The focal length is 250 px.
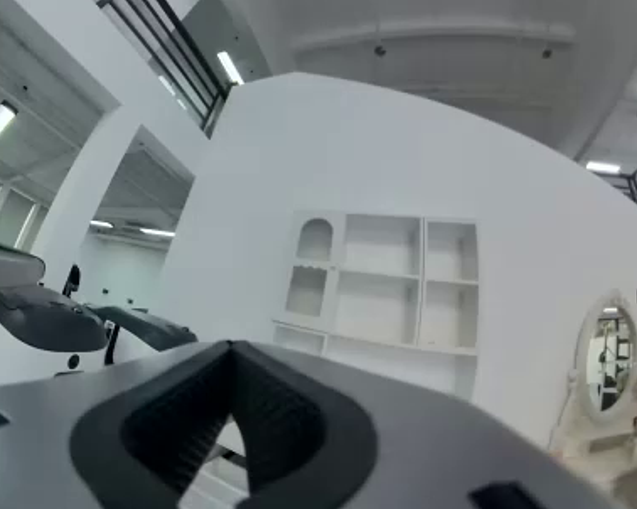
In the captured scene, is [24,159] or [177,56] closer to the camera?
[177,56]

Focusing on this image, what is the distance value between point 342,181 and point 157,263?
15.221 feet

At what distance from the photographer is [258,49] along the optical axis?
328.3 centimetres

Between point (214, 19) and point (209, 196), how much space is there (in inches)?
131.72

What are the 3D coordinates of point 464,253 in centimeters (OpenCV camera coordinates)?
(81.5, 1.2, 142.9)

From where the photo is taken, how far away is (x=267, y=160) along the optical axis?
1.95 meters

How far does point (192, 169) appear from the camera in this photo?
2.02 m

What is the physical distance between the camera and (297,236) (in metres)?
1.41

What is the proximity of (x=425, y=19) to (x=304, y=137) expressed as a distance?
386.2 centimetres

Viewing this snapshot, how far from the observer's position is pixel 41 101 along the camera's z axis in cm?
121.7

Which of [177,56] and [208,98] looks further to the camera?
[208,98]

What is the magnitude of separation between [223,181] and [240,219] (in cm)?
45.5

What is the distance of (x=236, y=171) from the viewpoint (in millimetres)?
1972

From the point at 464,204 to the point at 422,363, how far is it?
943 millimetres

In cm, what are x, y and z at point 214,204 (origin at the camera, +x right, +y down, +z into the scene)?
(-82.6, -39.7, 190.1)

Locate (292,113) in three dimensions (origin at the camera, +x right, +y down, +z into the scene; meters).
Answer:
(-0.179, -1.260, 2.084)

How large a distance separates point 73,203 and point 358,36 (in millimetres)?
5012

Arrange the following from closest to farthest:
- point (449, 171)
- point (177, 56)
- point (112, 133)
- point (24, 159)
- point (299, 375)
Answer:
point (299, 375), point (112, 133), point (449, 171), point (177, 56), point (24, 159)

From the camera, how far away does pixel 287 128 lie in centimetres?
202.3

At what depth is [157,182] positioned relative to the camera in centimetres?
255.3

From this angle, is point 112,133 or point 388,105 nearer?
point 112,133

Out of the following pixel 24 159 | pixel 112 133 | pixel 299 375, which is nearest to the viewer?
pixel 299 375

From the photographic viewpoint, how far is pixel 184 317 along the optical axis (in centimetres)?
162.5
